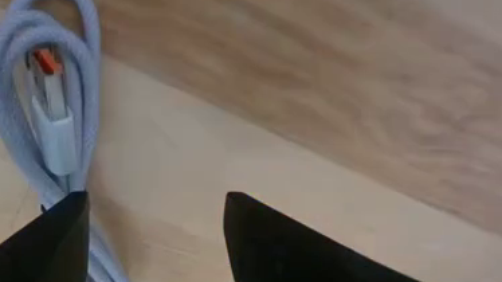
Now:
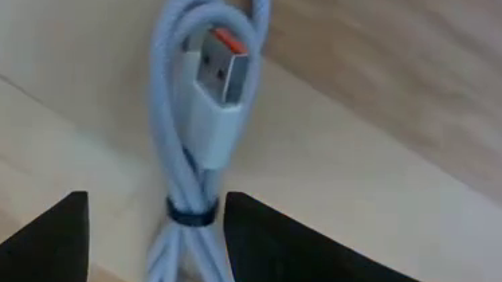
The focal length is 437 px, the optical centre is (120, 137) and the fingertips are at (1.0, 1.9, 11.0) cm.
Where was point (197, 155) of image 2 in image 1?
[48, 163]
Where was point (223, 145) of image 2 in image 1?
[66, 153]
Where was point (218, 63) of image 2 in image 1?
[40, 82]
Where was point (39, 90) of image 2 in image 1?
out of view
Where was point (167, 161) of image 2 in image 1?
[25, 172]
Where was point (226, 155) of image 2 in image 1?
[74, 160]
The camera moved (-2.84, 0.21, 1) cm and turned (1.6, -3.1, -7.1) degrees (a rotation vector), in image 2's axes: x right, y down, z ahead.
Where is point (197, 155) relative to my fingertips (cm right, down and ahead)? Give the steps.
Same point in image 1: (48, 163)
Lens distortion: small
Corrected for the turn = (48, 163) rotated by (-1.6, 3.1, 7.1) degrees = (69, 167)
Shift in x = 69 - 197 = -128 px
Pixels from centre = 69 - 120 = -51 px
Depth = (focal length * move right - pixels from centre * move ahead) / shift = (437 * (-2.84) - (-51) * 1) / (-128) = (-1241.08 - (-51)) / (-128) = -1190.08 / (-128) = 9.3 cm
Right of the camera = (x - centre x) * depth / focal length = (197 - 120) * 9.3 / 437 = 1.6 cm
Down from the camera = (y - centre y) * depth / focal length = (155 - 137) * 9.3 / 437 = 0.4 cm
From the fingertips = (right, down, depth) - fingertips = (1.6, 0.4, 9.3) - (1.0, 1.9, 11.0) = (0.6, -1.5, -1.7) cm
Between the fingers? no
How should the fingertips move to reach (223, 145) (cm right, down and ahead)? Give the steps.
Same point in image 1: (66, 153)
Lens distortion: small
Corrected for the turn = (66, 153) rotated by (-1.6, 3.1, 7.1) degrees = (87, 160)
Shift in x = 87 - 223 = -136 px
Pixels from centre = 87 - 120 = -33 px
Depth = (focal length * move right - pixels from centre * move ahead) / shift = (437 * (-2.84) - (-33) * 1) / (-136) = (-1241.08 - (-33)) / (-136) = -1208.08 / (-136) = 8.9 cm
Right of the camera = (x - centre x) * depth / focal length = (223 - 120) * 8.9 / 437 = 2.1 cm
Down from the camera = (y - centre y) * depth / focal length = (145 - 137) * 8.9 / 437 = 0.2 cm
From the fingertips = (right, down, depth) - fingertips = (2.1, 0.2, 8.9) - (1.0, 1.9, 11.0) = (1.1, -1.7, -2.1) cm
Between the fingers? no
